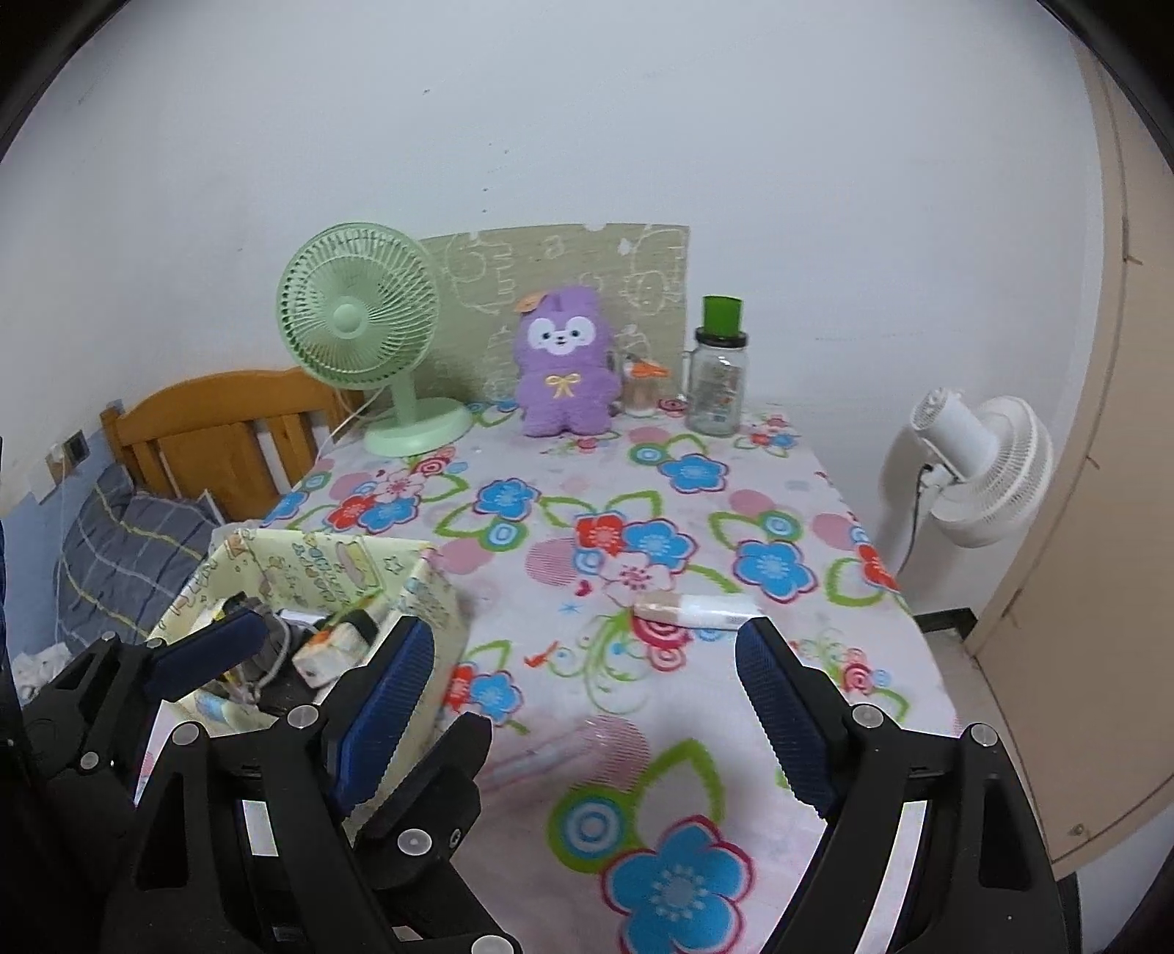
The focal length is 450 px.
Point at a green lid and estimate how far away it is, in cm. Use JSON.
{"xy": [719, 310], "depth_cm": 51.8}
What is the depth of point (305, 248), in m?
0.393
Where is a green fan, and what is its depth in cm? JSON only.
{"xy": [356, 293], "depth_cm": 42.9}
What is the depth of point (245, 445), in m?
0.767
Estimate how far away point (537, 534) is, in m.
0.442
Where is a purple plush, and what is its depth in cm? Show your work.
Location: (569, 385)
Opposite edges: (517, 363), (606, 359)
Size in pixels = sqrt((606 - 517)^2 + (363 - 359)^2) = 89 px
Real size ≈ 12.5 cm
Distance = focal length * real size / size in pixels = 450 * 12.5 / 89 = 63.2 cm
